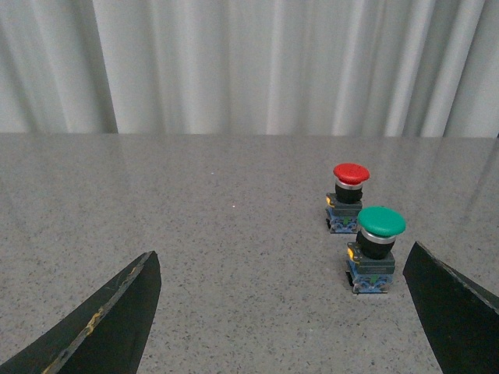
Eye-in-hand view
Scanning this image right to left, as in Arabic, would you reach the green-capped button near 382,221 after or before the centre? Before.
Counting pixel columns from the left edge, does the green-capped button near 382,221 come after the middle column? Yes.
